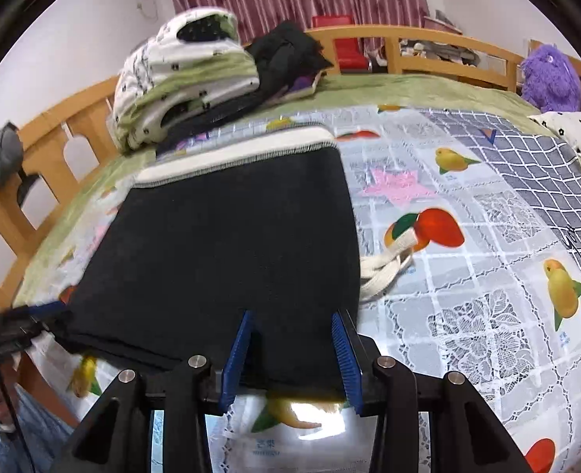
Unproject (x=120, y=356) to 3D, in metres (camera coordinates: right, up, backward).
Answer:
(-0.121, -0.082, -0.125)

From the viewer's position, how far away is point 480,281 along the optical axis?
0.15m

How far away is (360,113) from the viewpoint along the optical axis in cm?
45.0

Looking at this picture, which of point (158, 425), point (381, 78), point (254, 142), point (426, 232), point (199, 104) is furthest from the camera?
point (381, 78)

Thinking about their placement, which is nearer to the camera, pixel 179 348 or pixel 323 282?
pixel 179 348

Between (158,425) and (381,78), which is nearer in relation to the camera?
(158,425)

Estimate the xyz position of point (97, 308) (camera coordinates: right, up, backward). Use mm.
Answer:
(-166, -58, -151)

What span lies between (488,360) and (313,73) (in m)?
0.89

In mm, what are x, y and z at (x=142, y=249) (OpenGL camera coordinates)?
(-151, -10, -215)

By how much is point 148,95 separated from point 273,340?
0.81m

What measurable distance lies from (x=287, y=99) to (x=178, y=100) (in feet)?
1.09

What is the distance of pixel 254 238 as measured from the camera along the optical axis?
0.591 ft

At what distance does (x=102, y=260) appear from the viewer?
0.741 ft

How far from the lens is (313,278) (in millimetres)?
148

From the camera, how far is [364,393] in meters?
0.06

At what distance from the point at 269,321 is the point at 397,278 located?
11.1 centimetres

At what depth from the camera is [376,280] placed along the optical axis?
0.17 metres

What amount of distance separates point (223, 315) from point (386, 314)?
11.2 centimetres

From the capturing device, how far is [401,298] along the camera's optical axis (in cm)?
16.5

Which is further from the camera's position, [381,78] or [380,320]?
[381,78]

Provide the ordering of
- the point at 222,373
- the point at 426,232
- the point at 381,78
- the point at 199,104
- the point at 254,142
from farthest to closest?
1. the point at 381,78
2. the point at 199,104
3. the point at 254,142
4. the point at 426,232
5. the point at 222,373

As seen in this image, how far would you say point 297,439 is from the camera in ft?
0.35

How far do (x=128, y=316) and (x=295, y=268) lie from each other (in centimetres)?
12.8
